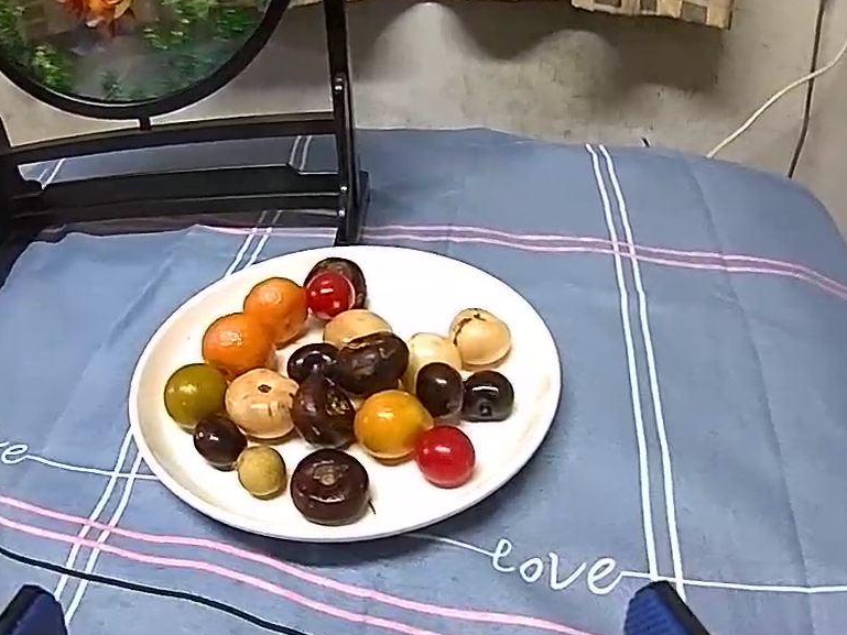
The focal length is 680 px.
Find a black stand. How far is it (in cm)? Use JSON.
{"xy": [24, 208], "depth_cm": 59.4}
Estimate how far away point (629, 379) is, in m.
0.400
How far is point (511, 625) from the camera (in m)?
0.300
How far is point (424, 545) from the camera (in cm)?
33.8
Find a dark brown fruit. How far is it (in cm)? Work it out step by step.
Location: (330, 486)
Endpoints: (290, 488), (368, 488)
Size in pixels = 368 − 290 = 78 px
Real size ≈ 4.0 cm
Distance = focal length × real size ÷ size in pixels = 680 × 4.0 ÷ 78 = 34.9 cm
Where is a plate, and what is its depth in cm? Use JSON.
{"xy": [415, 287], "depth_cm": 47.1}
